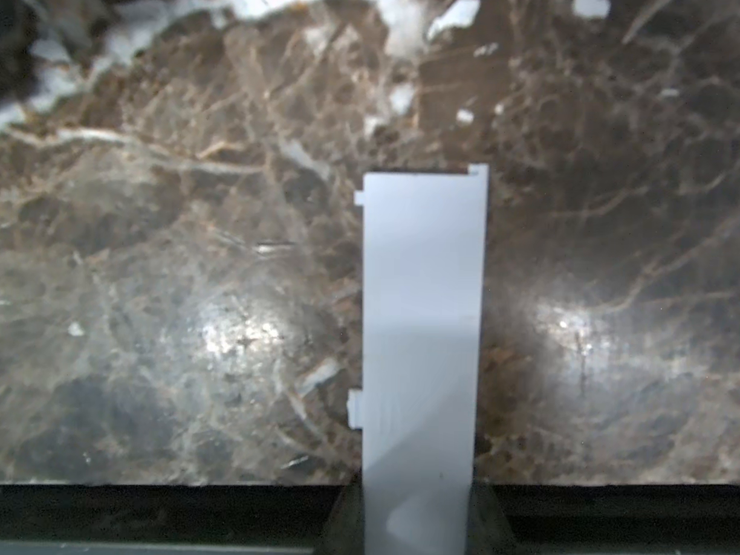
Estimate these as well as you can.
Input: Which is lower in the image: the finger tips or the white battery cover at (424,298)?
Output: The finger tips
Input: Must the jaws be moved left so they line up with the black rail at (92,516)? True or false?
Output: True
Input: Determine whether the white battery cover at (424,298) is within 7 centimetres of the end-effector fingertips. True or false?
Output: True
